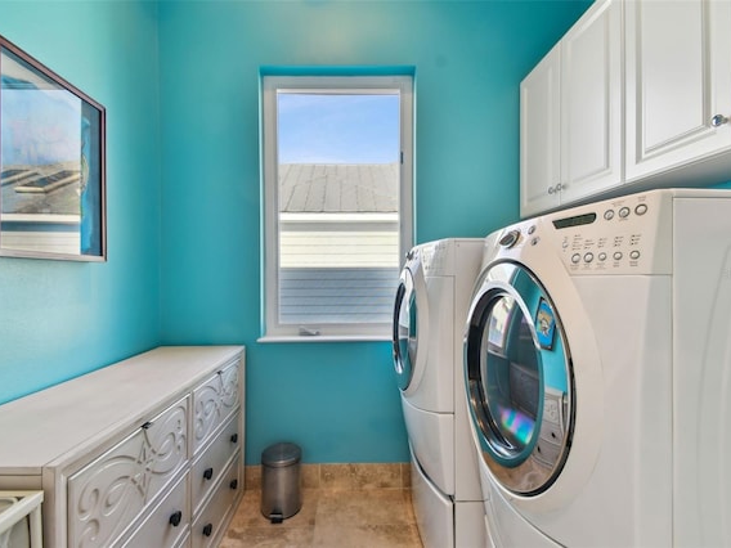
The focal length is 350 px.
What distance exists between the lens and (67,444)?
732 millimetres

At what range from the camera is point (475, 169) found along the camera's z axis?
1930 mm

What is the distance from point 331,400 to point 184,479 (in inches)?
33.1

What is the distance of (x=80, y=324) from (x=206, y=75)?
141 centimetres

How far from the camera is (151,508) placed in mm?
980

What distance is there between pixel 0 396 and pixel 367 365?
1.42 m

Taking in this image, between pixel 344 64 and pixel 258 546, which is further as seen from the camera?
pixel 344 64

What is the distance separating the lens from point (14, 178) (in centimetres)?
99

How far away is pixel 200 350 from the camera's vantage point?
5.65 feet

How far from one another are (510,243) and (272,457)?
1.50m

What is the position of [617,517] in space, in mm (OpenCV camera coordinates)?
(449, 435, 633)

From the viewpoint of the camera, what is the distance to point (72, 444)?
731 mm

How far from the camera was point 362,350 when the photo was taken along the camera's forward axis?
1904 mm

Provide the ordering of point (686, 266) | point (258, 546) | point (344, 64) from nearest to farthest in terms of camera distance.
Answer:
1. point (686, 266)
2. point (258, 546)
3. point (344, 64)

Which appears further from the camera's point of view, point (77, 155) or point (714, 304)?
point (77, 155)

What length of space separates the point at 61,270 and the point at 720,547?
1.86 metres

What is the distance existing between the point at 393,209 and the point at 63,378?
1.65m

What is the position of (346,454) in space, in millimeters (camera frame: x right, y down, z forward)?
(-105, 996, 1911)

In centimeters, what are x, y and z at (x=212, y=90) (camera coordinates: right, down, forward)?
(-83, -100, 186)

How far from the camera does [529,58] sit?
6.29ft

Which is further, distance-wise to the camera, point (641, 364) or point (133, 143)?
point (133, 143)

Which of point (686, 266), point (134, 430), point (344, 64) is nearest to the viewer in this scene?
point (686, 266)

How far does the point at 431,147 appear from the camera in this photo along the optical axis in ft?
6.31
